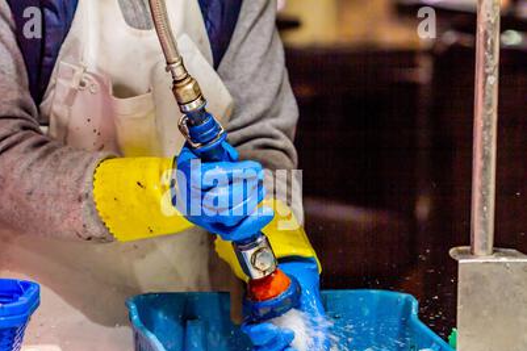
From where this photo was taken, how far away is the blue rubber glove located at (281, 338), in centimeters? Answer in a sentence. In this image, the depth of the blue rubber glove located at (281, 338) is roughly 184.1 centimeters.
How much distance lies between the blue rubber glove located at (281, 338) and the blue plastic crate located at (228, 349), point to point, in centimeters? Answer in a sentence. The direct distance between the blue rubber glove located at (281, 338) and the blue plastic crate located at (228, 349) works out to 22.5 centimeters.
